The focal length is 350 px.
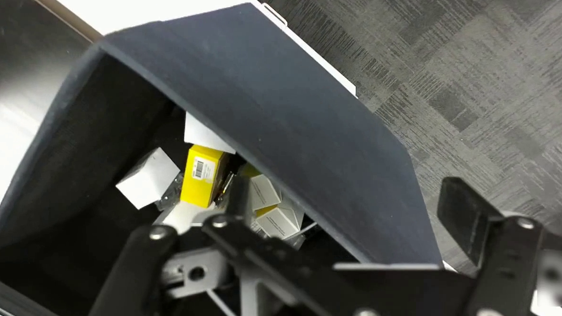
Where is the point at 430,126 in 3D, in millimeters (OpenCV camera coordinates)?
(615, -130, 1439)

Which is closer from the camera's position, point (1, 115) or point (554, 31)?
point (1, 115)

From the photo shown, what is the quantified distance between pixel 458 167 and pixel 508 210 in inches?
12.64

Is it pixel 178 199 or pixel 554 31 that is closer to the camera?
pixel 178 199

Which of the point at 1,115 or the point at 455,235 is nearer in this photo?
the point at 455,235

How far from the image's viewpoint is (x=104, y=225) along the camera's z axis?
50.9 cm

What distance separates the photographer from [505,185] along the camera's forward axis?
1504 mm

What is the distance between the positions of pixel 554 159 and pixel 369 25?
928 millimetres

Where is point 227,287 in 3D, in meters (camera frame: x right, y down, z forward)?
(-0.018, 0.043, 0.117)

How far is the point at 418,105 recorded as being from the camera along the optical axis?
1.406m

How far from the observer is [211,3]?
886 millimetres

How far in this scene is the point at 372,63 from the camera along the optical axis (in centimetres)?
135.6

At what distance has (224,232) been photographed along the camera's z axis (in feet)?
0.363

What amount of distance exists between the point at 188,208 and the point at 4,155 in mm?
417

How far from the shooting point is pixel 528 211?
1541 millimetres

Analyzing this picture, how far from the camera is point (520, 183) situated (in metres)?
1.487

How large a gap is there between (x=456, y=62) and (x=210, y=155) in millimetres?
1147

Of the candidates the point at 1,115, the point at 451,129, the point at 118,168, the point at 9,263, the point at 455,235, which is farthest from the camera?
the point at 451,129

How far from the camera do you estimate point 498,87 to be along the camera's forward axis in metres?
1.312

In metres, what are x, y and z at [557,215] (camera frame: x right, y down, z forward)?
(1.204, 0.249, 1.526)

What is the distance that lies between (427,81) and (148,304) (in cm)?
144.3

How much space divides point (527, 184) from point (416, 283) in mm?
1722

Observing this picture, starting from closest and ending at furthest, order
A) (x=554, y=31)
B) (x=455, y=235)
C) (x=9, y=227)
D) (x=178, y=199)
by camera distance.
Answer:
(x=455, y=235) → (x=9, y=227) → (x=178, y=199) → (x=554, y=31)
